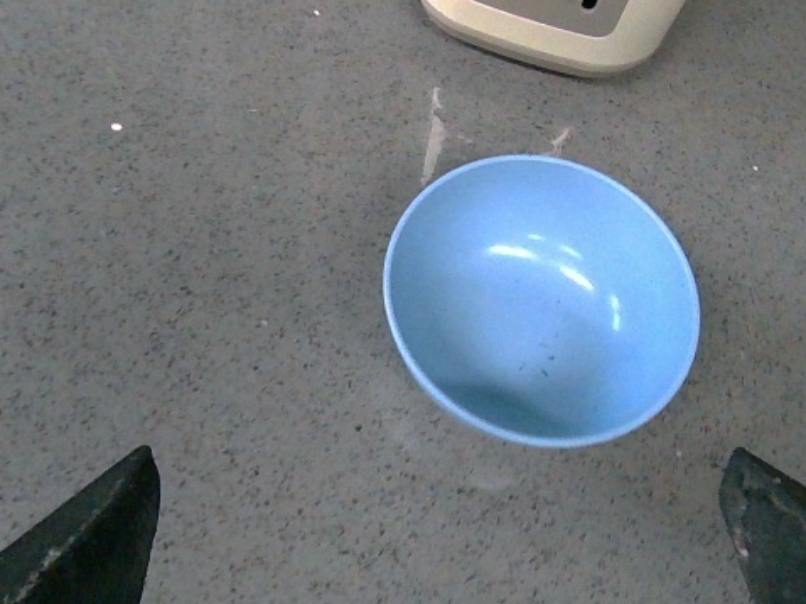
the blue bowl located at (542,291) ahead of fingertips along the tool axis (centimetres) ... 22.2
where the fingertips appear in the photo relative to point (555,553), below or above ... above
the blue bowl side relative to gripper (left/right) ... right
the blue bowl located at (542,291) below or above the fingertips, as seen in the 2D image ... above
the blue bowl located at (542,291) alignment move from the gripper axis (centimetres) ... right by 7.7 / down by 8.1
